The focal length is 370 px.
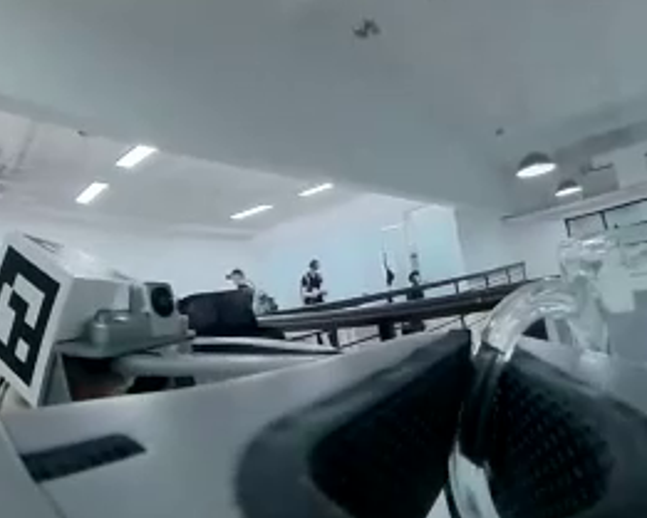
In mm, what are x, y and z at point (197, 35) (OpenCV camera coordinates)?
(-1084, -1587, 2693)

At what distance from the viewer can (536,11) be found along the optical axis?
2.59 metres

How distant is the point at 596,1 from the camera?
7.563 ft

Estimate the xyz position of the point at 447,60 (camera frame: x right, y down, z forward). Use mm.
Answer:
(1194, -2072, 3433)

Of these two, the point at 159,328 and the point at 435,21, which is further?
the point at 435,21

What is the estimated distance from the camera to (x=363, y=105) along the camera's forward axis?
382.8 centimetres

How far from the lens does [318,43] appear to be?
3187 mm

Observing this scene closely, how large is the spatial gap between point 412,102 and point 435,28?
1197 mm

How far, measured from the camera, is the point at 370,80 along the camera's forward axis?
12.081 ft

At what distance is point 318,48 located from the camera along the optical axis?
3.21 metres

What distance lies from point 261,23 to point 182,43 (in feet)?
2.18

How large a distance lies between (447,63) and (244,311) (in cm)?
337.0

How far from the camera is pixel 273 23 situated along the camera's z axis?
2.90 m

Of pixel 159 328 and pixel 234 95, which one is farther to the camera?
pixel 234 95

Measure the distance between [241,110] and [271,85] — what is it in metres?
0.34

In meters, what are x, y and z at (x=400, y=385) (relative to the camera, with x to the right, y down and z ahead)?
(0.016, 0.030, 0.090)

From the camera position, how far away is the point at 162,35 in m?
2.57

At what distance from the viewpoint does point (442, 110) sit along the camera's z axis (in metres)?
4.41

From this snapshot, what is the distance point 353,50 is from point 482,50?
4.526 feet
